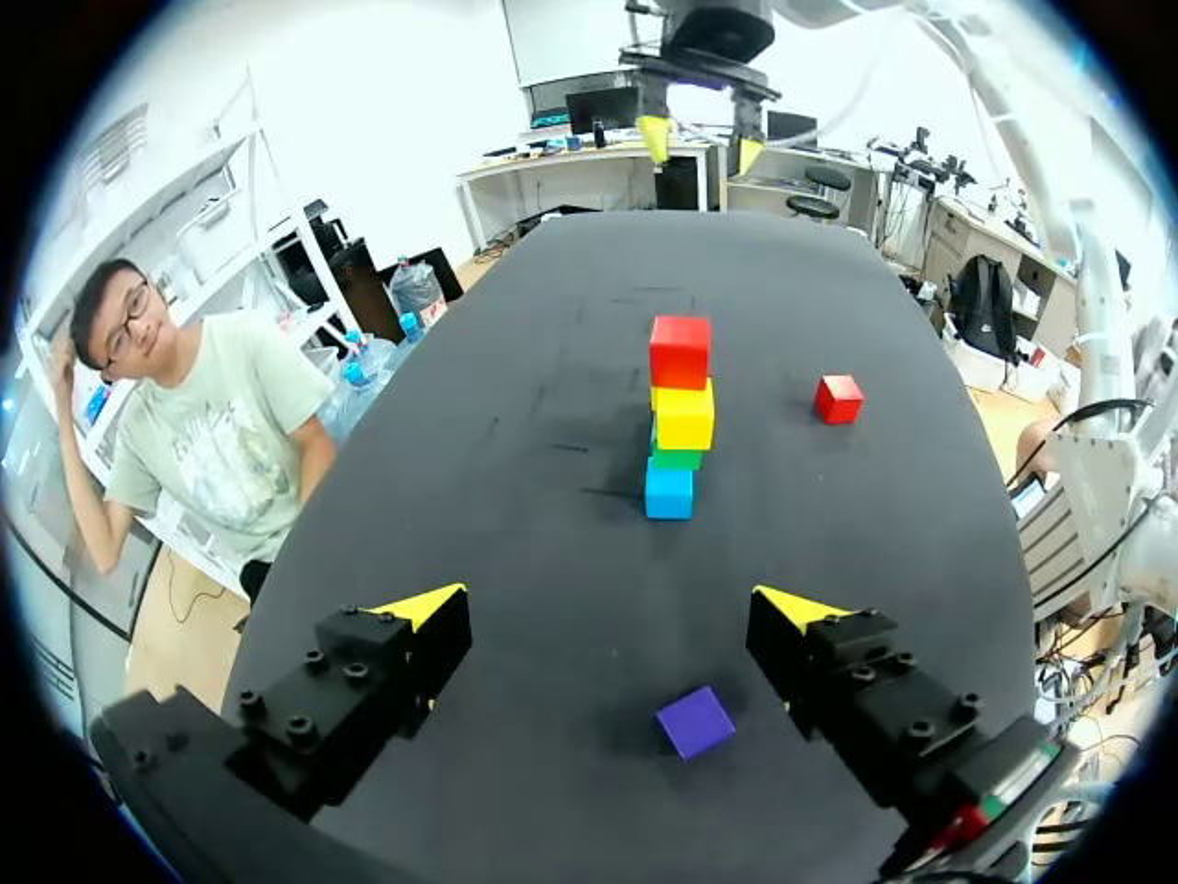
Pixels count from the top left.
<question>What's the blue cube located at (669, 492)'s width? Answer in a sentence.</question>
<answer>Measured across, the blue cube located at (669, 492) comes to 3 cm.</answer>
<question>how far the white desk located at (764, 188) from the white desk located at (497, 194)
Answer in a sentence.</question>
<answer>The distance separating the white desk located at (764, 188) and the white desk located at (497, 194) is roughly 213 cm.</answer>
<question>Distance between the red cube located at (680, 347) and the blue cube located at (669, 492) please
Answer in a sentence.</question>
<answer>A straight line from the red cube located at (680, 347) to the blue cube located at (669, 492) would be 9 cm long.</answer>
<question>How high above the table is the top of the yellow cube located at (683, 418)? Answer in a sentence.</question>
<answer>Measured up from the table, the highest point of the yellow cube located at (683, 418) is at 9 cm.</answer>
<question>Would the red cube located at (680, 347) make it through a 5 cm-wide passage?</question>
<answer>Yep</answer>
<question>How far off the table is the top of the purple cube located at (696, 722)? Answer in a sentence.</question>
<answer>The top of the purple cube located at (696, 722) is 3 cm above the table.</answer>
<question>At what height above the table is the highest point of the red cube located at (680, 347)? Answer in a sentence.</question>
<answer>The top of the red cube located at (680, 347) is 12 cm above the table.</answer>
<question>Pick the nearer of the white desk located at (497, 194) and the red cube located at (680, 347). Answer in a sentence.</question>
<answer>Looking at the white desk located at (497, 194) and the red cube located at (680, 347), what sits nearer the lens is the red cube.</answer>
